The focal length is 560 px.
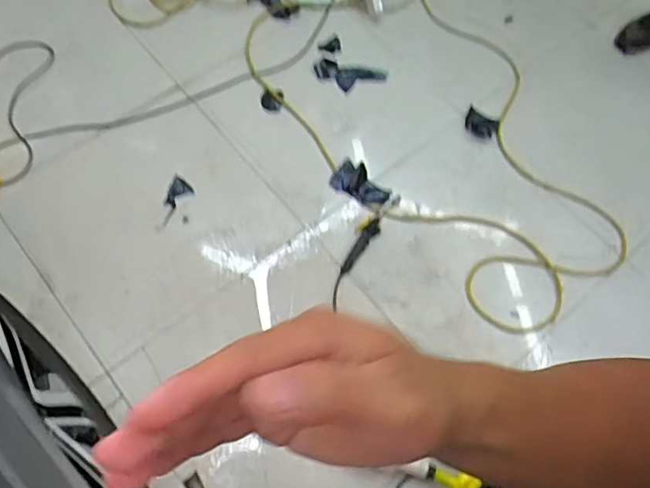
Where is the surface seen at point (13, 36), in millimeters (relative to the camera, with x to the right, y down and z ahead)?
(-968, -646, 1758)

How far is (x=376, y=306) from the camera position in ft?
4.719

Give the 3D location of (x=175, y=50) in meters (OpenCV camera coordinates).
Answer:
(-0.464, -0.598, 1.747)

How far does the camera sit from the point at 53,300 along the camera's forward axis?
55.78 inches

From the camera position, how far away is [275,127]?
1.646m

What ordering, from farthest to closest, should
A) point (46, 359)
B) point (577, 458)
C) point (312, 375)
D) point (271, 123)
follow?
point (271, 123) > point (46, 359) > point (577, 458) > point (312, 375)

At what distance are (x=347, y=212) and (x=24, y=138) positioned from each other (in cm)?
95.1

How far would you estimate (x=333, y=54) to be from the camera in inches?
69.28

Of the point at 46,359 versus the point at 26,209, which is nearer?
the point at 46,359

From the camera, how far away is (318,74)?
173.2cm

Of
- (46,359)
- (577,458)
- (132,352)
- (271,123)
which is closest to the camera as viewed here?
(577,458)

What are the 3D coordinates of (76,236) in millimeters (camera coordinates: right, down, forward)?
(-646, -20, 1467)

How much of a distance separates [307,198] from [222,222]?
0.797 ft

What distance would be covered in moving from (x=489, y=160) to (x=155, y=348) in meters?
1.030

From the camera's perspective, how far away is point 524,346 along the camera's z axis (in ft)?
4.782

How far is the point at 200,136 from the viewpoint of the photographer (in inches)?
63.33

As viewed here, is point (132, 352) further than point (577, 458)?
Yes

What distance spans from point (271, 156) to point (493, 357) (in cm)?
81.8

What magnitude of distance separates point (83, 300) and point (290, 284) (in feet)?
1.692

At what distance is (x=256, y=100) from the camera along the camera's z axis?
5.493ft

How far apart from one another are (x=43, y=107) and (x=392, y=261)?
45.55 inches

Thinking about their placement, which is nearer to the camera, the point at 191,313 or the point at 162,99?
the point at 191,313

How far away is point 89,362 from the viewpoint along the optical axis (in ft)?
4.415
